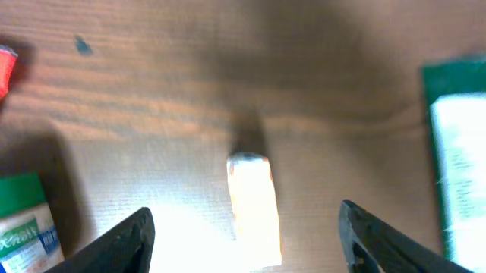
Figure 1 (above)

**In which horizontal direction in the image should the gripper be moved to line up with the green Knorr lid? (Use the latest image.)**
Left

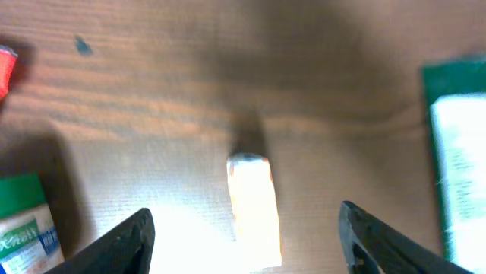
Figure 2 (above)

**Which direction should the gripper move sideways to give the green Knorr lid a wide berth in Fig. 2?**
Right

